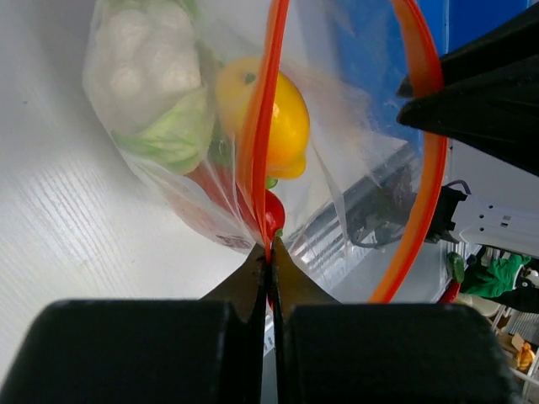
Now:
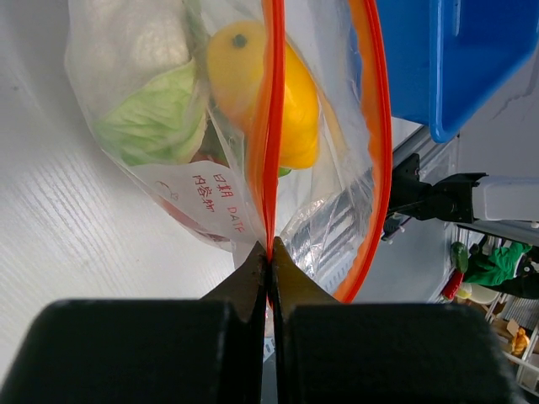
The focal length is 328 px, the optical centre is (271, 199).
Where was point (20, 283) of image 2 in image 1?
[23, 279]
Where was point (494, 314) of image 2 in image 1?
[499, 328]
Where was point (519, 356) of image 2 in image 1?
[524, 371]
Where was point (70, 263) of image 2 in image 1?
[70, 262]
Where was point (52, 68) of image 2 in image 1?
[58, 84]
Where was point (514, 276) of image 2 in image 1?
[514, 288]
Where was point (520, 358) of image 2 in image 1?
[525, 374]
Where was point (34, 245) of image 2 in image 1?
[37, 244]
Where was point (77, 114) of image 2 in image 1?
[80, 125]
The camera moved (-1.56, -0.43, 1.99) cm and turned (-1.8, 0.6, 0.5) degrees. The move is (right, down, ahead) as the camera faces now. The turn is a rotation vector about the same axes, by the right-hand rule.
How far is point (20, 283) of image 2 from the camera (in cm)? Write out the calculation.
Same point in image 1: (23, 279)
Lens distortion: small
Corrected for the turn = (23, 279) rotated by (1.8, -0.6, -0.5) degrees = (20, 271)
Shift in y = 271 − 283 = -12 px
Pixels from centre = 271 − 199 = 72 px
Depth = (focal length × move down − pixels from centre × move ahead) / shift = (328 × (-0.43) − 72 × 1.99) / (-12) = (-141.04 − 143.28) / (-12) = -284.32 / (-12) = 23.7 cm
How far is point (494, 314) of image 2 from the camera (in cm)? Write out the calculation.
Same point in image 1: (499, 328)
Lens distortion: small
Corrected for the turn = (499, 328) rotated by (1.8, -0.6, -0.5) degrees = (492, 313)
Shift in x = 492 − 494 = -2 px, too small to triangulate
Estimated depth ≈ 389.0 cm
